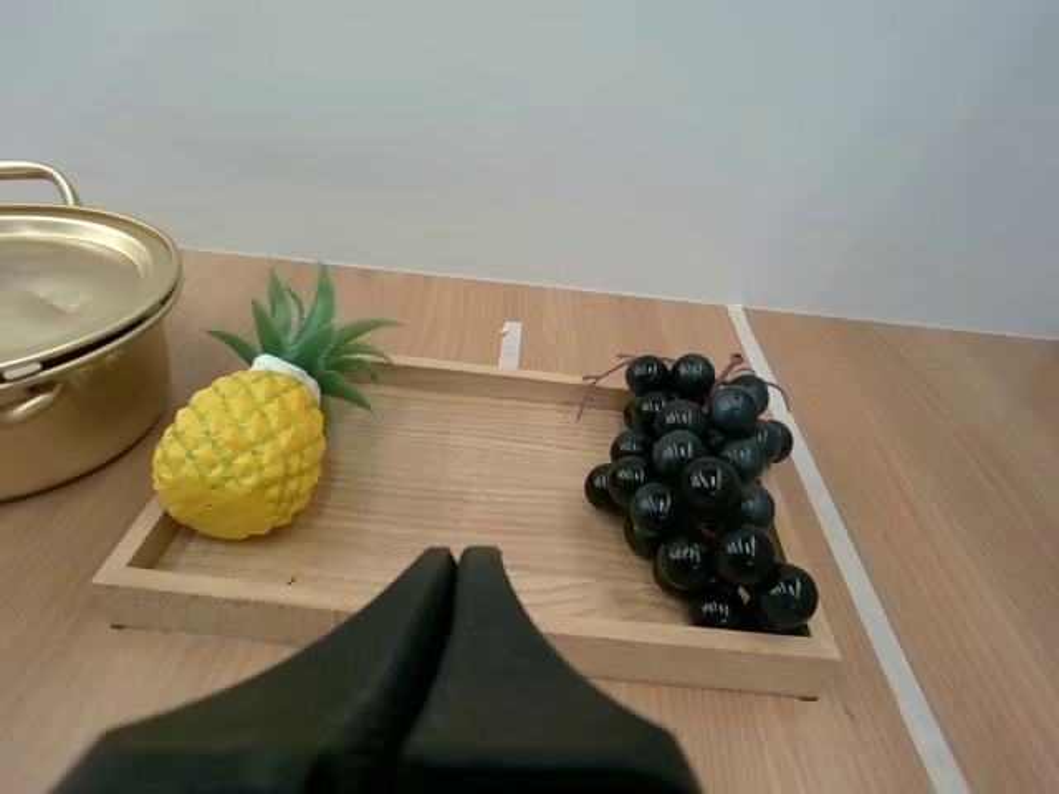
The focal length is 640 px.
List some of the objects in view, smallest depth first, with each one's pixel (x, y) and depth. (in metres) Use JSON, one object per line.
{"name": "yellow toy pineapple", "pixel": [240, 460], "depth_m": 0.224}
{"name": "black grape bunch", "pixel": [682, 477], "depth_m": 0.236}
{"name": "gold metal pot", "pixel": [86, 293], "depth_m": 0.280}
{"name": "wooden tray", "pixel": [457, 457], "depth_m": 0.310}

